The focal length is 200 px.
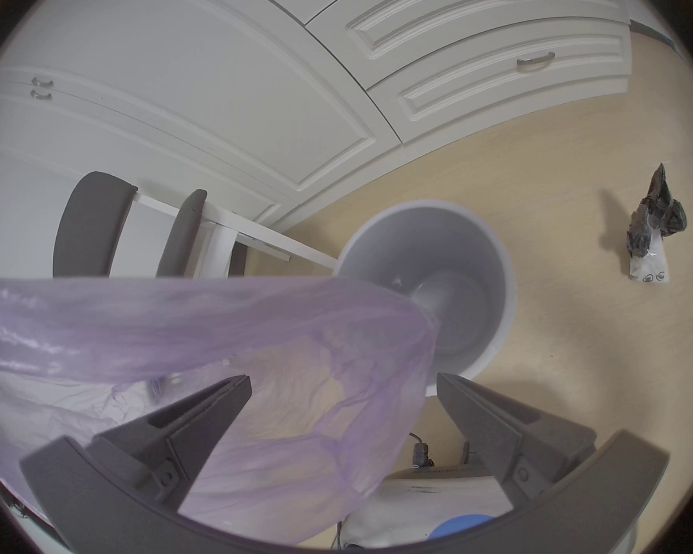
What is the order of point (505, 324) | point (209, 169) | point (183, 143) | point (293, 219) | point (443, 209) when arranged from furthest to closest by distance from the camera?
1. point (293, 219)
2. point (209, 169)
3. point (183, 143)
4. point (443, 209)
5. point (505, 324)

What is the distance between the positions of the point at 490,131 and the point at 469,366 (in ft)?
1.96

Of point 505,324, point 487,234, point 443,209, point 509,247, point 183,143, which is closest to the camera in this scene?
point 505,324

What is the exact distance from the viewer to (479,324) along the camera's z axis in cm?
33.7

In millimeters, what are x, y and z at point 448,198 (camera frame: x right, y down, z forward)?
(254, -194, 455)

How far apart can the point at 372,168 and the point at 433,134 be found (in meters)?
0.20

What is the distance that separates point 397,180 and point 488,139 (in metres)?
0.28

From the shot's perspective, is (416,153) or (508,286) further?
(416,153)

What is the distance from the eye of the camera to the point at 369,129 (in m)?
0.44

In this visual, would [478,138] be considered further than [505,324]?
Yes

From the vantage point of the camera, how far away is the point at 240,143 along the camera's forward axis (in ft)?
1.42

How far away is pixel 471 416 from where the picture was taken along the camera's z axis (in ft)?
0.20

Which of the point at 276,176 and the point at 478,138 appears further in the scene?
the point at 276,176

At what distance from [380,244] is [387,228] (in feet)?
0.10

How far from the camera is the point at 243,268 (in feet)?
3.55

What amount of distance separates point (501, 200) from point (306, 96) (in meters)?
0.48

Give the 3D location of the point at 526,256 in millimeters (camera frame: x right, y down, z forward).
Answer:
(356, -40, 320)

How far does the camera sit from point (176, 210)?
457mm

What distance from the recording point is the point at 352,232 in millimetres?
627

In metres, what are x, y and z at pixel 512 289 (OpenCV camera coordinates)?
(0.150, 0.011, 0.152)

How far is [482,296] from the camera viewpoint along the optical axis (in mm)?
336

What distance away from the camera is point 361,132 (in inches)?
17.51

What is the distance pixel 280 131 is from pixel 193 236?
357 mm
